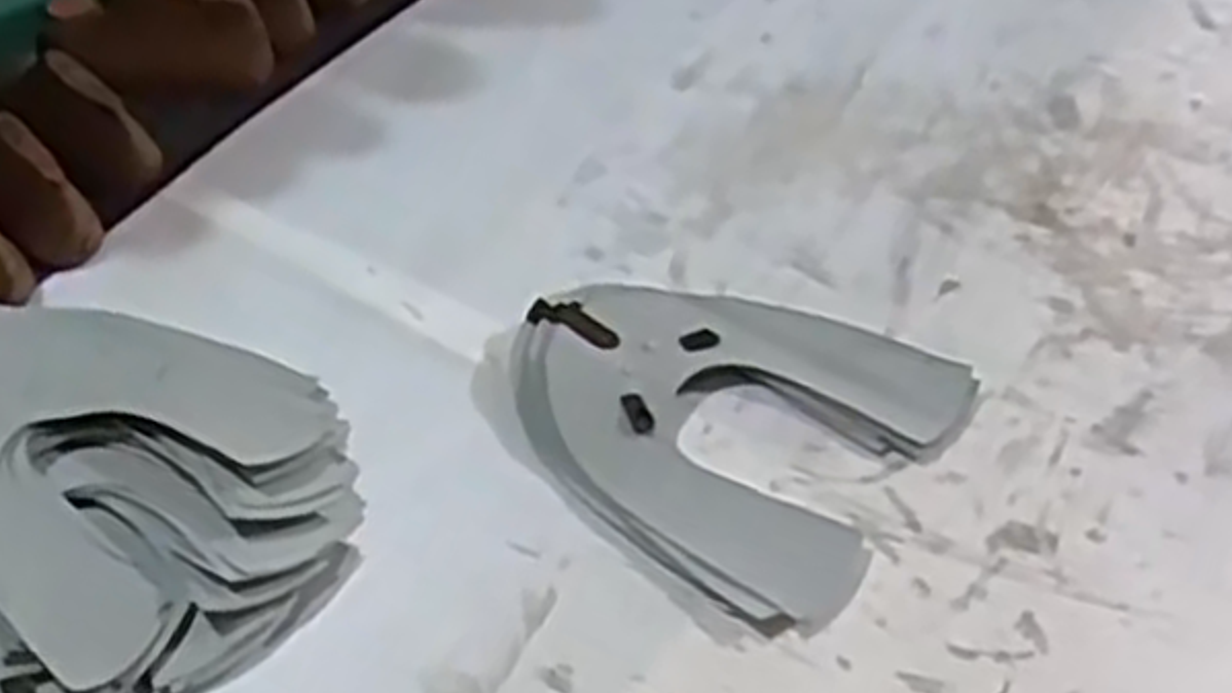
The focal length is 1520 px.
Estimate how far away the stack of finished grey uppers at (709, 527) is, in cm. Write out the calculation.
Endpoints: (519, 331), (869, 560)
True size ≈ 17.9 cm
Size in pixels = √((869 - 519)² + (560 - 331)²) = 418 px
Distance from the camera = focal length · true size / size in pixels = 1520 · 17.9 / 418 = 65.1 cm
